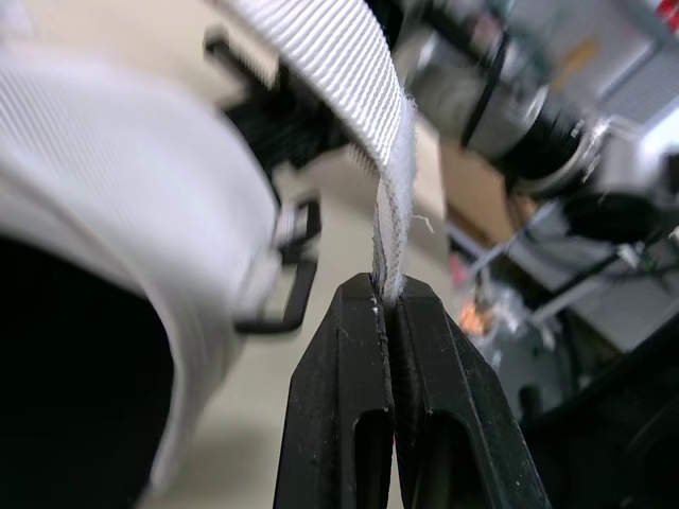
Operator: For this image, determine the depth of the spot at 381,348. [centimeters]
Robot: 7
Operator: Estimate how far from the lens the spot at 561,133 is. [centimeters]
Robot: 27
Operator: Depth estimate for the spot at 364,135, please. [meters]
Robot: 0.07
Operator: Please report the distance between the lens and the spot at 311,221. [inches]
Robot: 6
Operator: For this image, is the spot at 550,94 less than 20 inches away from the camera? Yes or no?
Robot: yes
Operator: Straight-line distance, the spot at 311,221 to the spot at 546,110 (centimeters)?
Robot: 20
